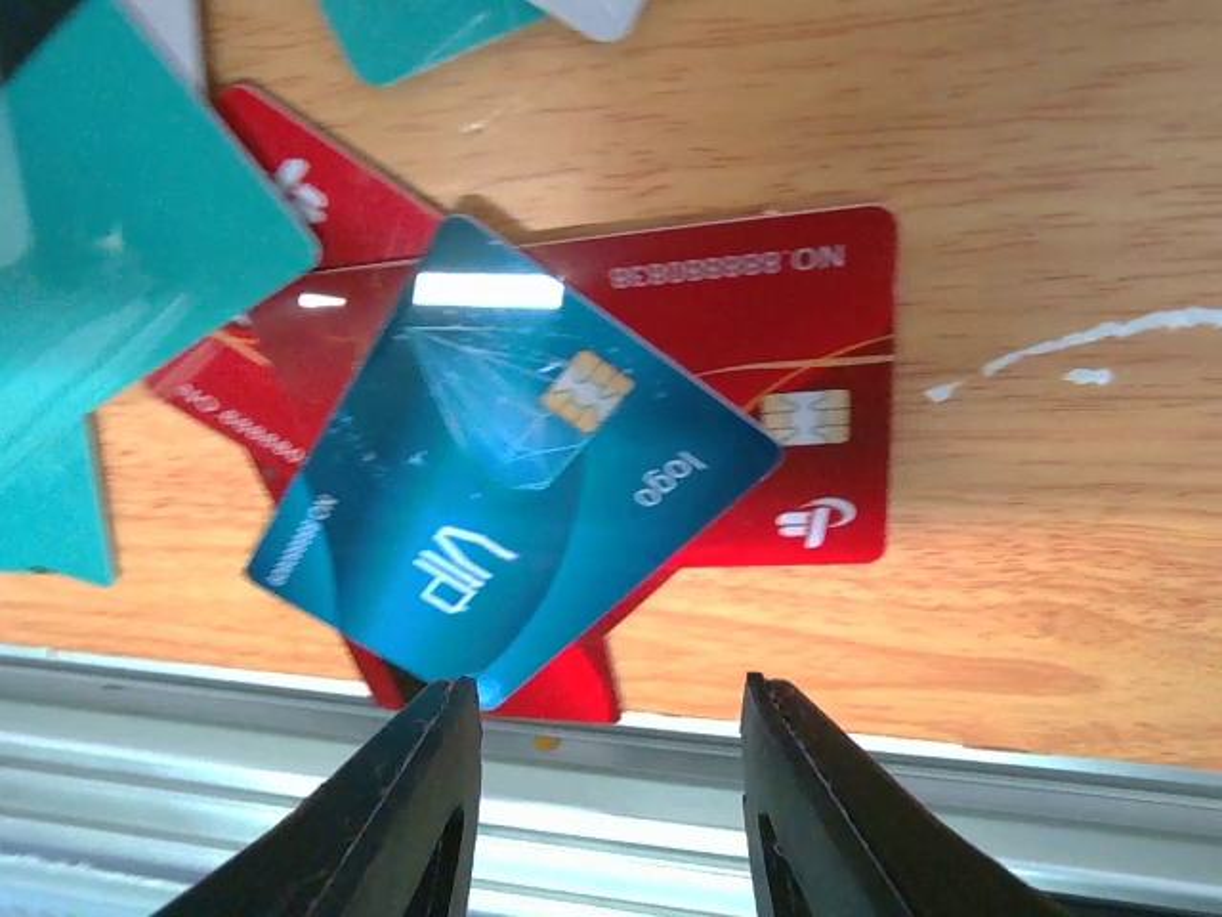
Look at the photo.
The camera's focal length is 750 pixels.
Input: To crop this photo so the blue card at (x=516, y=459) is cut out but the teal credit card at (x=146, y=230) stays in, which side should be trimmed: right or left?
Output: right
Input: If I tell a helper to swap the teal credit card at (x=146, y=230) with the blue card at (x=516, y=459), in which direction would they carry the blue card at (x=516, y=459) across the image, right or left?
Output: left
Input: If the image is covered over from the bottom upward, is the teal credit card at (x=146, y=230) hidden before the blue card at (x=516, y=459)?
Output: no
